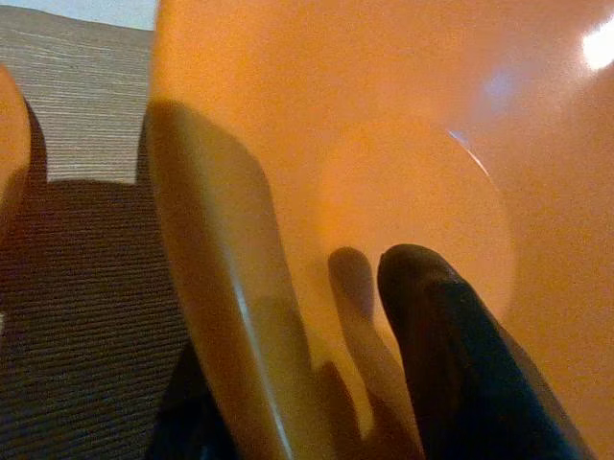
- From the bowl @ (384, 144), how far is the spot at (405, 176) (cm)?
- 1.3 centimeters
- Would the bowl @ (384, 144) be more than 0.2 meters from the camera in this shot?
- no
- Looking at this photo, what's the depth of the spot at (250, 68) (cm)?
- 7.6 centimeters
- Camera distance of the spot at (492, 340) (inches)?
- 2.5 inches
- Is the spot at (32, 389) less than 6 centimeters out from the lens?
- no
